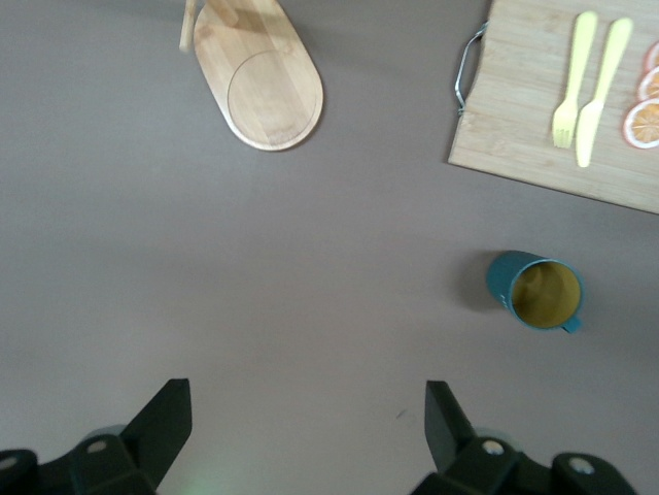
(1) Estimate, in the real 3D scene, the distance from the spot at pixel (142, 140) to the spot at pixel (369, 102). Reply in plain English.
Solution: The estimated distance from the spot at pixel (369, 102) to the spot at pixel (142, 140) is 32.1 centimeters.
(2) Say the depth of the spot at pixel (480, 177). Reply in plain English.
Solution: From where the picture was taken, the spot at pixel (480, 177) is about 52.7 centimeters away.
(3) For this image, determine the depth of the spot at pixel (519, 474). Reply in plain English.
Solution: The spot at pixel (519, 474) appears at a camera distance of 9.9 centimeters.
(4) Can you tell how far the spot at pixel (369, 102) is from the camera? Reply in plain English.
Solution: The spot at pixel (369, 102) sits 52.7 centimeters from the camera.
(5) How far apart are the spot at pixel (99, 80) and the spot at pixel (519, 474) in real space, point to point? Reply in plain English.
Solution: A string stretched from the spot at pixel (99, 80) to the spot at pixel (519, 474) would measure 65.9 centimeters.
